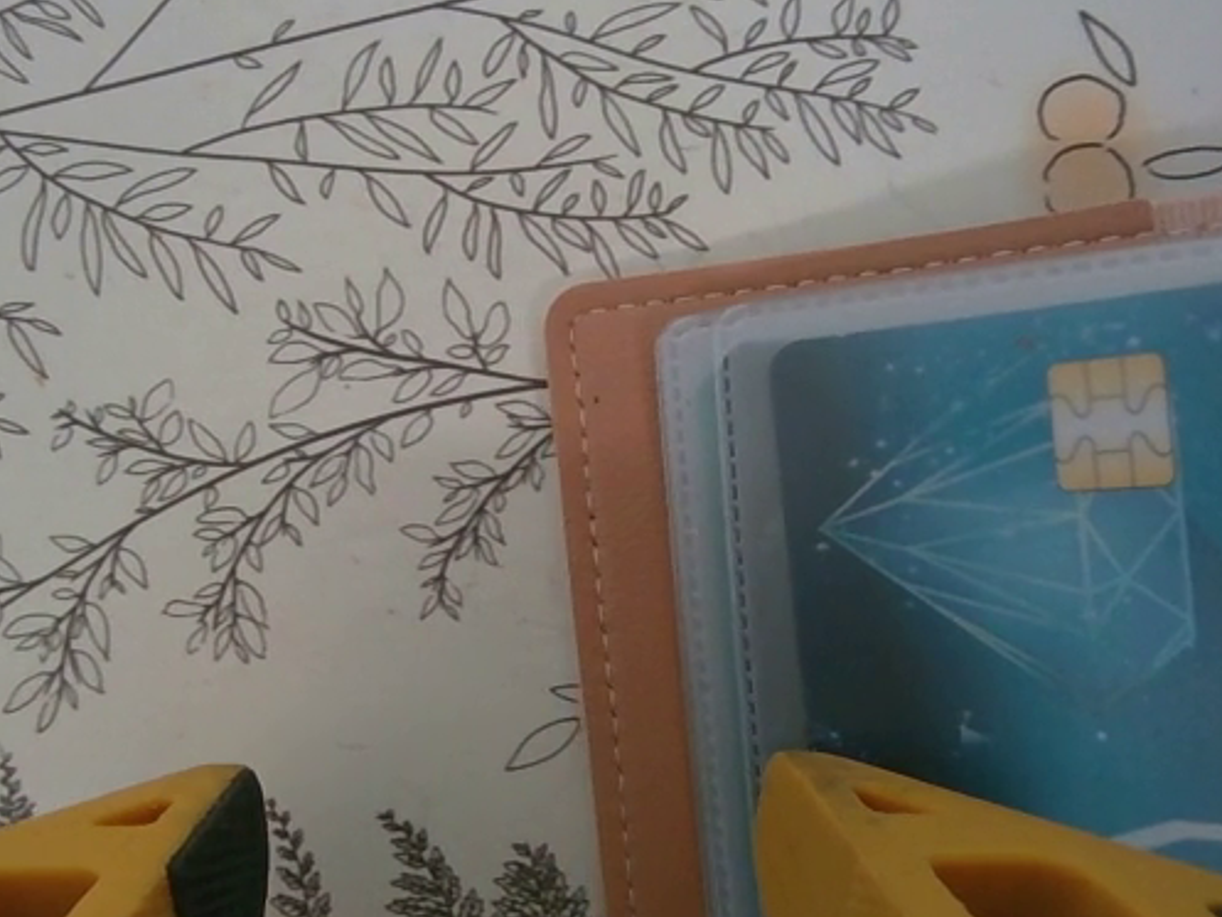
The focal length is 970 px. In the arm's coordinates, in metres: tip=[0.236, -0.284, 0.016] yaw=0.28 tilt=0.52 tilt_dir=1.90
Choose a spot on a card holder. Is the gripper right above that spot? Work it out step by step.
Card holder: at (601, 598)
Where the gripper would land: (514, 779)
Gap right in the picture ≈ 0.010 m
Gap up in the picture ≈ 0.019 m
Picture right, in the arm's axes = (cos(yaw), sin(yaw)) = (cos(0.28), sin(0.28)) = (0.961, 0.276)
Picture up, in the arm's axes = (-sin(yaw), cos(yaw)) = (-0.276, 0.961)
Move = gap right · picture right + gap up · picture up = 0.010 · (0.961, 0.276) + 0.019 · (-0.276, 0.961) = (0.004, 0.021) m
Goal = tip + move = (0.236, -0.284) + (0.004, 0.021) = (0.240, -0.263) m
Length of the move = √(0.004² + 0.021²) = 0.021 m
Lined up (within 0.02 m)? 0.021 ≥ 0.02, so no
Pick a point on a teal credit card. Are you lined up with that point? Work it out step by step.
Teal credit card: at (945, 571)
Where the gripper would land: (514, 779)
Gap right in the picture ≈ 0.042 m
Gap up in the picture ≈ 0.022 m
Picture right, in the arm's axes = (cos(yaw), sin(yaw)) = (cos(0.28), sin(0.28)) = (0.961, 0.276)
Picture up, in the arm's axes = (-sin(yaw), cos(yaw)) = (-0.276, 0.961)
Move = gap right · picture right + gap up · picture up = 0.042 · (0.961, 0.276) + 0.022 · (-0.276, 0.961) = (0.034, 0.033) m
Goal = tip + move = (0.236, -0.284) + (0.034, 0.033) = (0.270, -0.251) m
Length of the move = √(0.034² + 0.033²) = 0.047 m
Lined up (within 0.02 m)? 0.047 ≥ 0.02, so no
